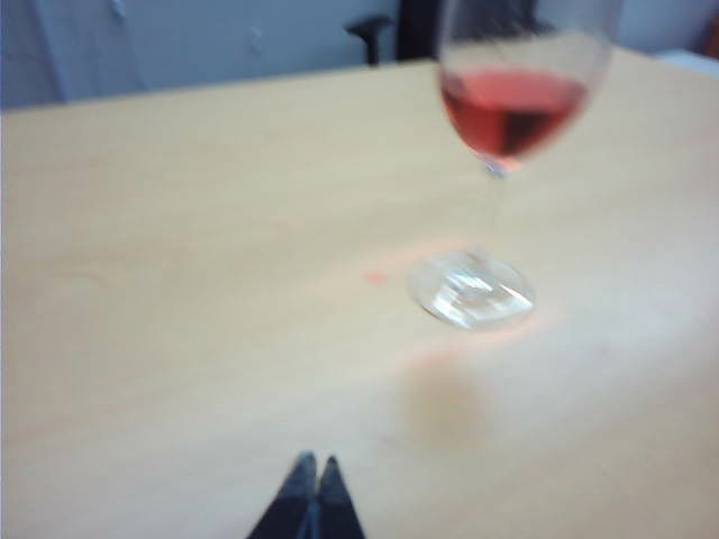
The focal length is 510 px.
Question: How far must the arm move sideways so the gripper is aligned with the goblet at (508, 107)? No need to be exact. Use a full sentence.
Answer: To line the gripper up with the goblet at (508, 107), it needs to move 0.06 m to the right.

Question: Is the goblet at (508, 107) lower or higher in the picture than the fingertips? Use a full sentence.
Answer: The goblet at (508, 107) is higher in the picture.

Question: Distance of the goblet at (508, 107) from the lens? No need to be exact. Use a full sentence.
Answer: By my estimate, the goblet at (508, 107) is 0.21 m from the camera.

